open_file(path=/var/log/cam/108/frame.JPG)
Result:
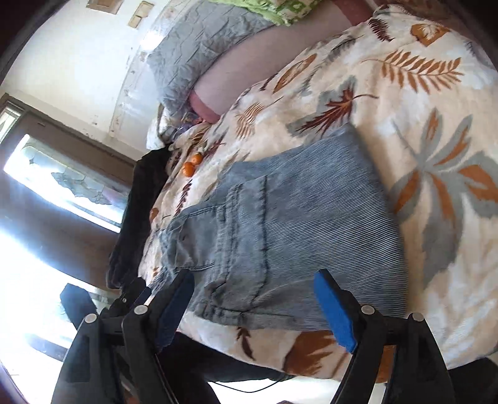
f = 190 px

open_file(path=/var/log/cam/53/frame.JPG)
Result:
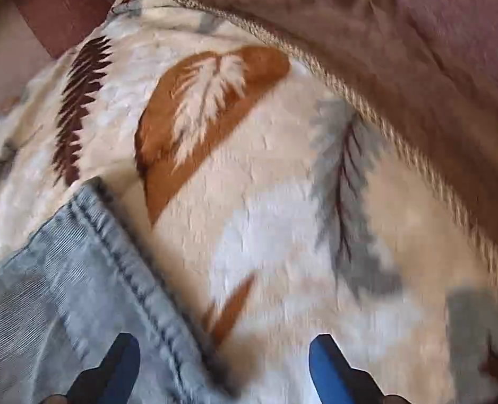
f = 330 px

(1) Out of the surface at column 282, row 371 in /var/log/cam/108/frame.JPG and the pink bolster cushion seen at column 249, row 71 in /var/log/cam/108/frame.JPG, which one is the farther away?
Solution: the pink bolster cushion seen at column 249, row 71 in /var/log/cam/108/frame.JPG
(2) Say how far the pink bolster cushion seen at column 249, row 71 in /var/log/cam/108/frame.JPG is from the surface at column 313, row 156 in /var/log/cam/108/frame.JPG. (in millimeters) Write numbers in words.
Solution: five hundred thirty-eight millimetres
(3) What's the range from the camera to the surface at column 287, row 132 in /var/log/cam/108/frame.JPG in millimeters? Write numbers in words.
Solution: two hundred seventy millimetres
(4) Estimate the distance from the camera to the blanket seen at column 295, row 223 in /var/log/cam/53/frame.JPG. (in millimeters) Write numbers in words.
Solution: one hundred eighty-four millimetres
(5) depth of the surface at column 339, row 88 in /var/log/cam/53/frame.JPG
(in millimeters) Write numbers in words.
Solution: two hundred twenty-eight millimetres
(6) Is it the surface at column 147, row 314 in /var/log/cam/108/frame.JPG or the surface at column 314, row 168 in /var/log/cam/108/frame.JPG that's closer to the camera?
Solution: the surface at column 147, row 314 in /var/log/cam/108/frame.JPG
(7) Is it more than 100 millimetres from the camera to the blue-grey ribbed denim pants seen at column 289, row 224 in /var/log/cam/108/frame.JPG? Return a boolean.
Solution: true
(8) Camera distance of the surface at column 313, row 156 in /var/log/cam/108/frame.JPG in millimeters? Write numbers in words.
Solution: one hundred ninety-three millimetres
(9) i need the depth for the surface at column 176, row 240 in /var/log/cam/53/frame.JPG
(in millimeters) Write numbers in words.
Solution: one hundred ninety-three millimetres
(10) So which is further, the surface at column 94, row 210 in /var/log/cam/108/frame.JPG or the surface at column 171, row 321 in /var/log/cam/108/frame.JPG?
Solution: the surface at column 94, row 210 in /var/log/cam/108/frame.JPG
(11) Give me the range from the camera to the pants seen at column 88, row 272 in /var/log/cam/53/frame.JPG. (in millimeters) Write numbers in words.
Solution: one hundred sixty-six millimetres
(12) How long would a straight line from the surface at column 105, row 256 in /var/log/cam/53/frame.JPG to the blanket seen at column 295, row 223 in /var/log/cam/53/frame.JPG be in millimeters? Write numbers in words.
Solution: one hundred nine millimetres
